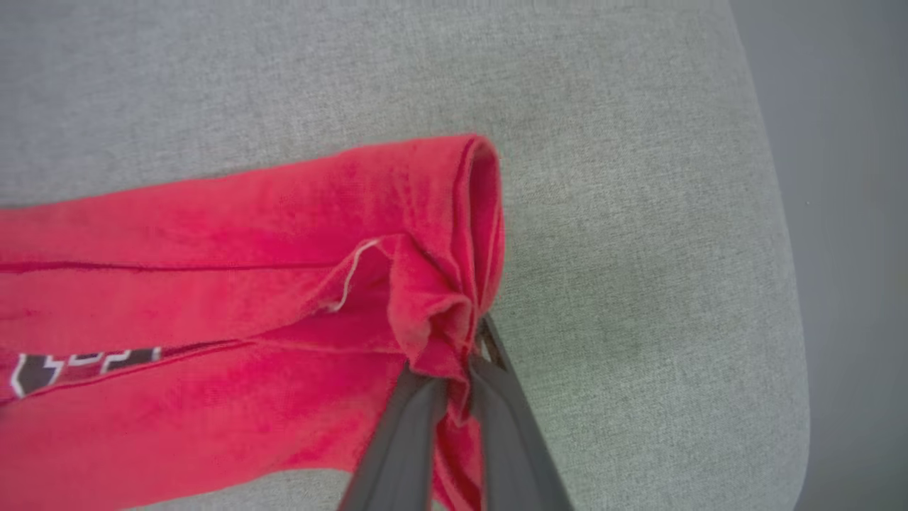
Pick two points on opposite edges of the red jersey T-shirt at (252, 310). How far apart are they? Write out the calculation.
Physical size ≈ 12.3 cm
Edges: (252, 172), (252, 479)
Size in pixels = 479 - 172 = 307 px
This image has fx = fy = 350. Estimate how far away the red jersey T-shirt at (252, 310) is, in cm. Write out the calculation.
Depth = focal length × physical size / size in pixels = 350 × 12.3 / 307 = 14.0 cm
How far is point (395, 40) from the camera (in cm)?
15.3
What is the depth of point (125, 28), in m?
0.155
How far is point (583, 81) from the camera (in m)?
0.155
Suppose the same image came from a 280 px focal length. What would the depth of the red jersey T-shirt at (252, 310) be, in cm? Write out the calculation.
Depth = focal length × physical size / size in pixels = 280 × 12.3 / 307 = 11.2 cm
